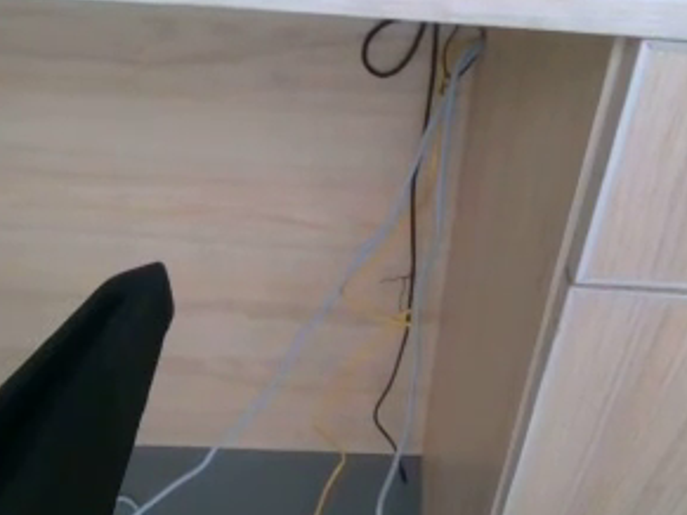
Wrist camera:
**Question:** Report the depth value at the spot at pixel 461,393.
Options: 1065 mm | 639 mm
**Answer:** 639 mm

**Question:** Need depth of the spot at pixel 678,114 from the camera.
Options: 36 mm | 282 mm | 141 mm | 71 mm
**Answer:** 282 mm

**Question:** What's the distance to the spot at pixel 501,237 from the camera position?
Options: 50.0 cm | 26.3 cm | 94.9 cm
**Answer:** 50.0 cm

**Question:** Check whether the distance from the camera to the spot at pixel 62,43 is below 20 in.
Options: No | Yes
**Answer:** No

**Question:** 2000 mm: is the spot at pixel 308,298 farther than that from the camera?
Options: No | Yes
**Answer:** No

